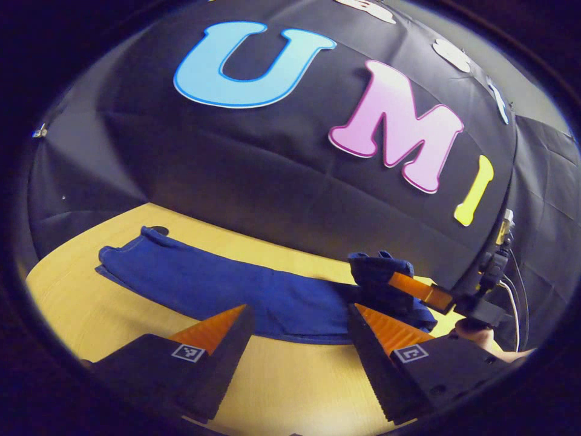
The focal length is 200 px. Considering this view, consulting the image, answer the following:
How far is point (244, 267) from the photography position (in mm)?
393

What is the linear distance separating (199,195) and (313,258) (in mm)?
371

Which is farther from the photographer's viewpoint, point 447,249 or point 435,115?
point 447,249

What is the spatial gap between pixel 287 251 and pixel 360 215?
9.01 inches

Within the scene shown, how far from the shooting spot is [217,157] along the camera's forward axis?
1.286 ft

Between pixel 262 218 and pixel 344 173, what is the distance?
235 millimetres

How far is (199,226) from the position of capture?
1.647 ft

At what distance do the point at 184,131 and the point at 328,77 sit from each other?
0.344 m

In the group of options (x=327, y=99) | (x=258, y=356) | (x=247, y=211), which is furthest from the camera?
(x=247, y=211)

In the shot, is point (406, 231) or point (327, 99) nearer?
point (327, 99)

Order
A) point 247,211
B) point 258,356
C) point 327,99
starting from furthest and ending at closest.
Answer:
point 247,211, point 327,99, point 258,356

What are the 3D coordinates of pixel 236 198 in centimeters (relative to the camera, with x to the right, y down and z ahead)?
(-13.1, -5.4, 45.4)

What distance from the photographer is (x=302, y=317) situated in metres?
0.310

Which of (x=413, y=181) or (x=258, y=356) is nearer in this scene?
(x=258, y=356)

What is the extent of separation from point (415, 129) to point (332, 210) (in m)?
0.319

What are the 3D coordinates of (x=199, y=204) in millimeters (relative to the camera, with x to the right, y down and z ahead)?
(-245, -40, 479)

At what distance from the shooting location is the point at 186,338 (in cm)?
7.9

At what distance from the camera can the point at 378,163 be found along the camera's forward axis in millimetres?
396

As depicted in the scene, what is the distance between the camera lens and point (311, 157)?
1.281ft

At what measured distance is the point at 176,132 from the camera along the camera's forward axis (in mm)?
352

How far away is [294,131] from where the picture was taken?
1.178ft

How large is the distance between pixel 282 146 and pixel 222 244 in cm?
30.1

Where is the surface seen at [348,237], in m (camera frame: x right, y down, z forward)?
(0.157, 0.061, 0.507)
